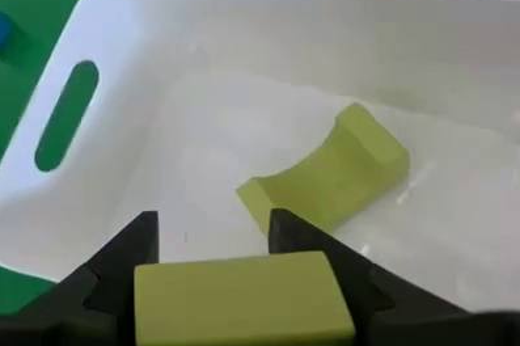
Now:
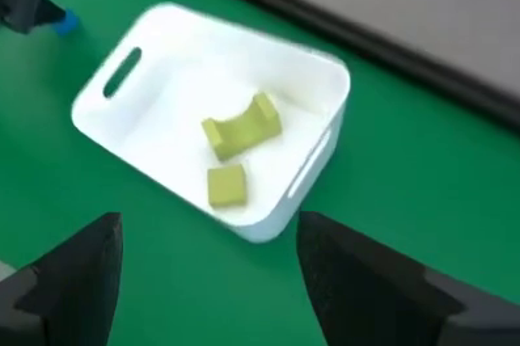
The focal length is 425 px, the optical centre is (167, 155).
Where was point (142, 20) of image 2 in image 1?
[80, 7]
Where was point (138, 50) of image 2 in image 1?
[88, 65]
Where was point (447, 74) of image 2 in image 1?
out of view
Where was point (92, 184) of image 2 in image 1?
hidden
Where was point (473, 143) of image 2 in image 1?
out of view
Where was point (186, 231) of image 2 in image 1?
out of view
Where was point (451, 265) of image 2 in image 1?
out of view
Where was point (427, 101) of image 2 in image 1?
out of view
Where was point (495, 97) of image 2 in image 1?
out of view
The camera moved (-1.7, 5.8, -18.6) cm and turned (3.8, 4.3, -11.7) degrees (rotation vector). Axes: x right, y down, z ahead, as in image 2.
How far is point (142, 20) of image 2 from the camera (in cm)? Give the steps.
In image 1: (80, 7)
Lens distortion: small
Corrected for the turn = (80, 7) rotated by (-3.8, -4.3, 11.7) degrees = (78, 18)
Disparity in x = 78 - 142 = -64 px
Pixels from centre = 78 - 167 = -89 px
Depth = (focal length * move right - pixels from centre * move ahead) / disparity = (425 * (-1.7) - (-89) * (-18.6)) / (-64) = (-722.5 - 1655.4) / (-64) = -2377.9 / (-64) = 37.2 cm
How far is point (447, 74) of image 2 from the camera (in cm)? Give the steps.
In image 1: out of view, so can't triangulate
Depth ~ 32.3 cm
